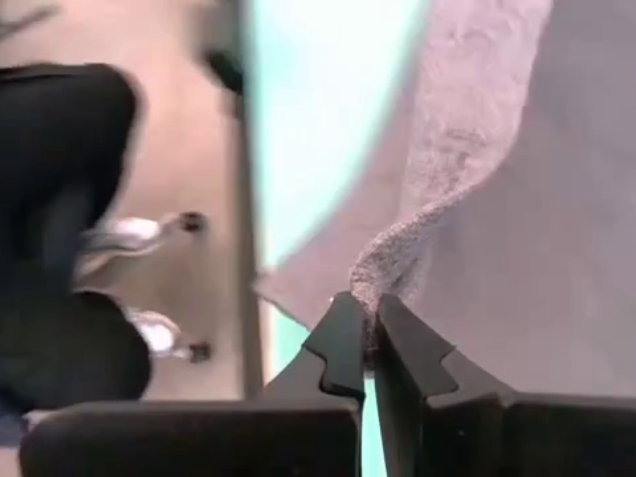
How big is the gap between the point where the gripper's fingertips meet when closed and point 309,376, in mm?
47

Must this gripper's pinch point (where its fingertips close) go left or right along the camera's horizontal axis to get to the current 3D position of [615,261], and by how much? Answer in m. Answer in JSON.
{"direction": "right", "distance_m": 0.155}

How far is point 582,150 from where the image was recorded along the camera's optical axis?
25.4 centimetres

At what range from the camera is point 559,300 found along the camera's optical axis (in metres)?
0.236

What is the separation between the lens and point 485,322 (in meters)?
0.238

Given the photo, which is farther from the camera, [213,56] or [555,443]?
[213,56]

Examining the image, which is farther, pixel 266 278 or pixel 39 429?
pixel 266 278

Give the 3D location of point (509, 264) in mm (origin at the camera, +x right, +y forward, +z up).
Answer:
(110, 245, -15)

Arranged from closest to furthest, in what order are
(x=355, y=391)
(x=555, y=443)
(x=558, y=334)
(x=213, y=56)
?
(x=555, y=443)
(x=355, y=391)
(x=558, y=334)
(x=213, y=56)

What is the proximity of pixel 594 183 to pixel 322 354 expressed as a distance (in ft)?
0.802

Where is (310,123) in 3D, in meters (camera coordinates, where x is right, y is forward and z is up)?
(-0.005, 0.320, 0.086)

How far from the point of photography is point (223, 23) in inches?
12.15

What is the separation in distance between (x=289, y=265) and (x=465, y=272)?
115mm

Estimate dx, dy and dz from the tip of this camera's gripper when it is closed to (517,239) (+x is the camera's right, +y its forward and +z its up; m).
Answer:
(0.106, 0.139, 0.018)

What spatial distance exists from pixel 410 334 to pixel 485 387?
0.066 ft

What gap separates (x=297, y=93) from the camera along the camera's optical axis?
0.332 metres

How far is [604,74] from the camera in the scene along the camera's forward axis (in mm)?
263

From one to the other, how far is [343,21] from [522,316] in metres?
0.256

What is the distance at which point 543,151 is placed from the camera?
0.258 metres

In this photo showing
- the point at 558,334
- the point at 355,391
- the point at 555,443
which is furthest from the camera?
the point at 558,334

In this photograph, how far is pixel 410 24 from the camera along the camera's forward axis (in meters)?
0.319

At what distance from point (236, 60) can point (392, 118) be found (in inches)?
5.11

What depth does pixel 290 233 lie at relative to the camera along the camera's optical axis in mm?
300

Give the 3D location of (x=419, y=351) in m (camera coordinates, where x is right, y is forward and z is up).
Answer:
(0.017, 0.072, -0.019)

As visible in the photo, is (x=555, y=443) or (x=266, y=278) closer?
(x=555, y=443)

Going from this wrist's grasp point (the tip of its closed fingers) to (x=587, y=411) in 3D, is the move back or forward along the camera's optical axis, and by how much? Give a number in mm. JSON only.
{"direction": "back", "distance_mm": 76}

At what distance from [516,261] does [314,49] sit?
0.222m
